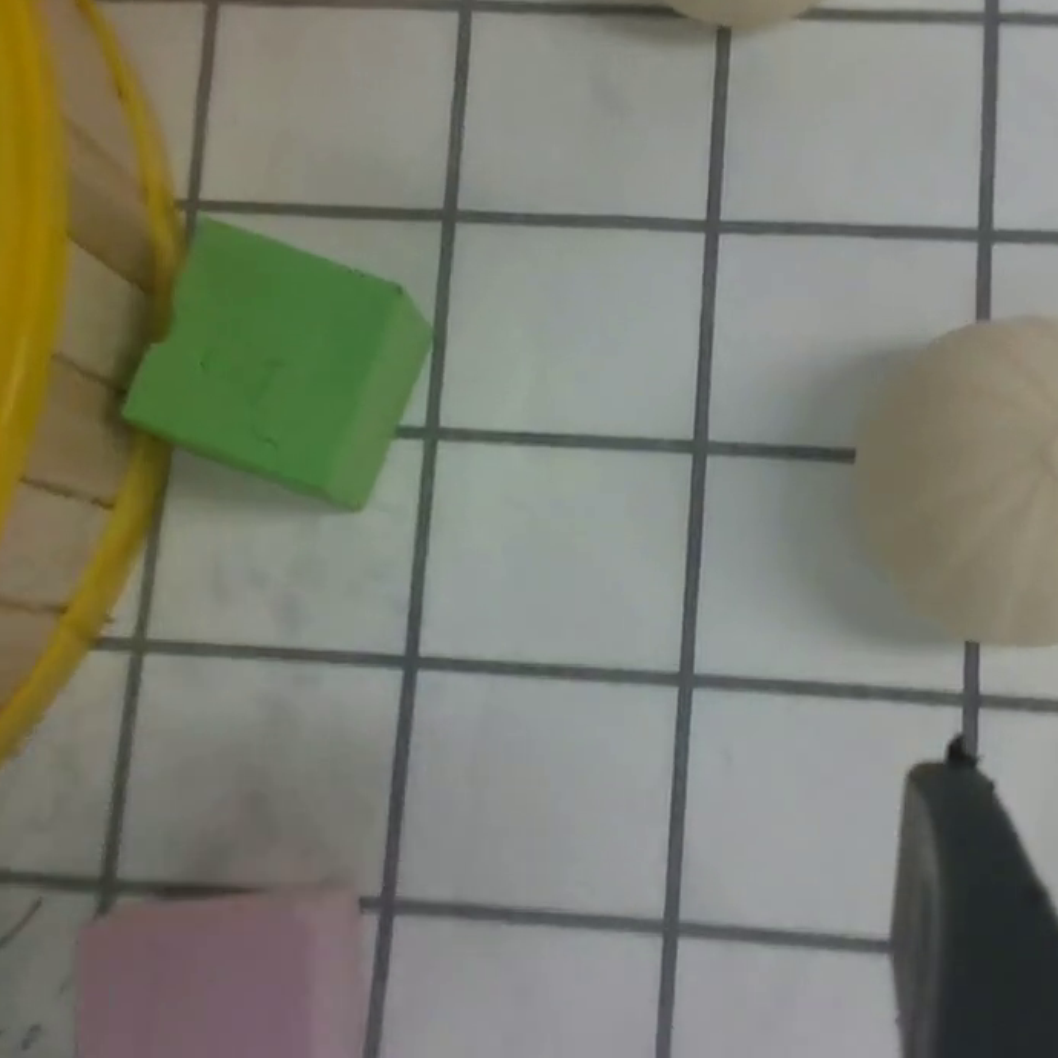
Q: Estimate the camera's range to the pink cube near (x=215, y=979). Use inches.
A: 8.0 in.
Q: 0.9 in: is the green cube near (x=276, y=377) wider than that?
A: Yes.
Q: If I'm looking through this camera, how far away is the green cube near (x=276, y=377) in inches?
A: 8.6 in.
